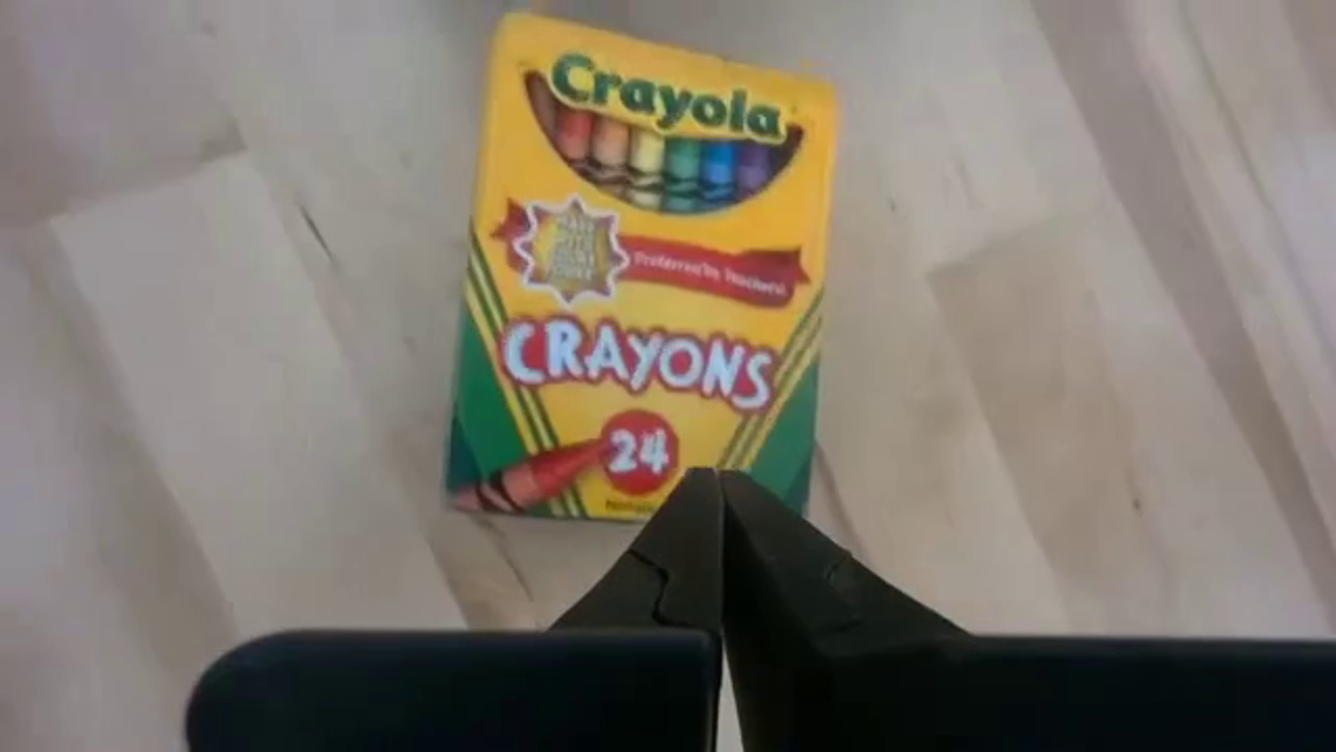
<question>0.04 m: is the crayon box wider than that?</question>
<answer>yes</answer>
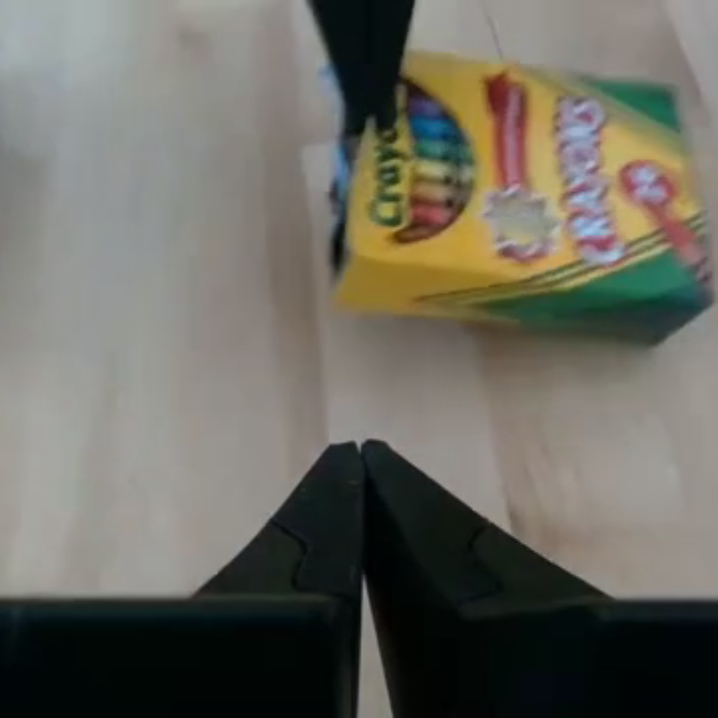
<question>0.054 m: is the yellow-and-green crayon box at (x=525, y=212) wider than that?</question>
<answer>yes</answer>
